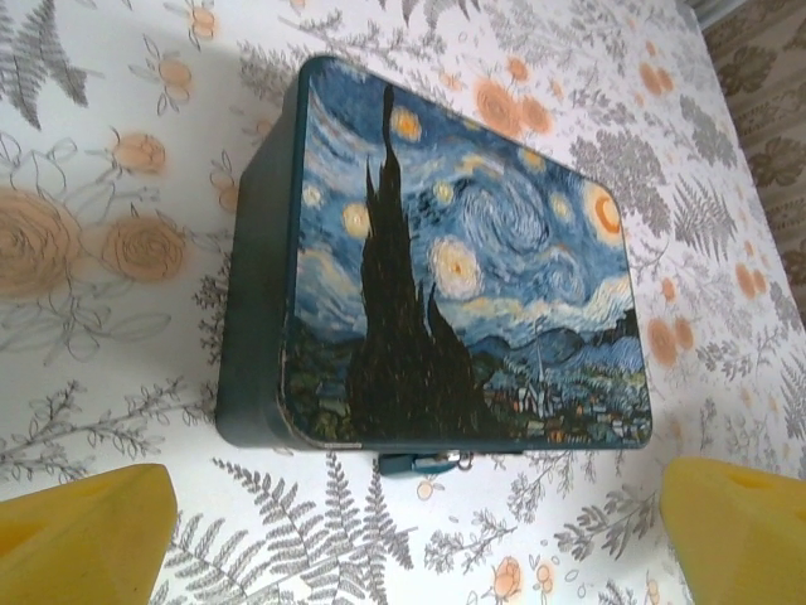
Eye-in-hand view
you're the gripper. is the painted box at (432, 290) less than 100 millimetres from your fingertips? Yes.
